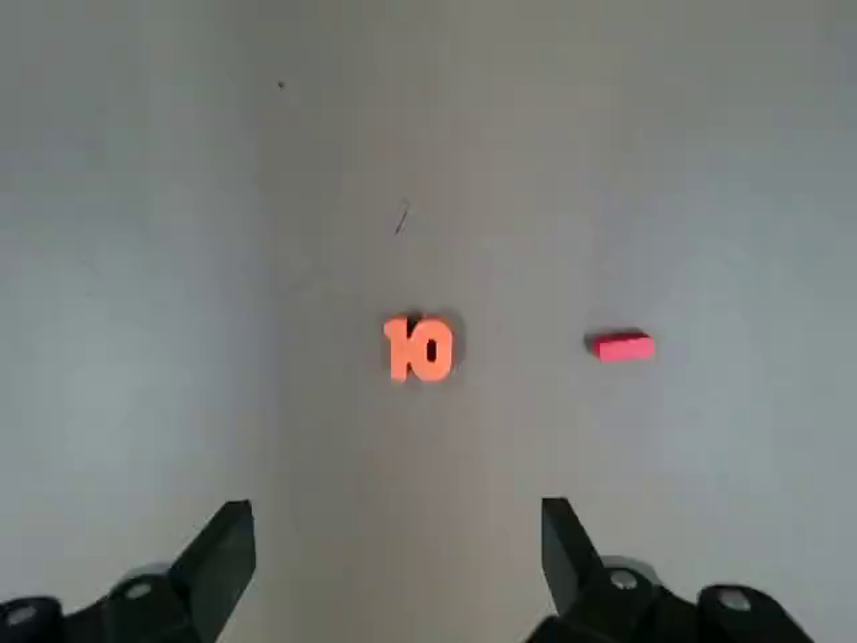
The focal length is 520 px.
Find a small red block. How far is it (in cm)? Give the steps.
Position in the image: (623, 347)
Edge pixels: (592, 349), (653, 344)
Size in the image = √((653 − 592)² + (349 − 344)²) = 61 px
True size ≈ 3.5 cm
Distance from the camera = focal length × true size ÷ size in the image = 520 × 3.5 ÷ 61 = 29.8 cm
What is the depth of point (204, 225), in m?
0.304
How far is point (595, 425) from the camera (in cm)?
32.1
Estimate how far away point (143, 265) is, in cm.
31.0
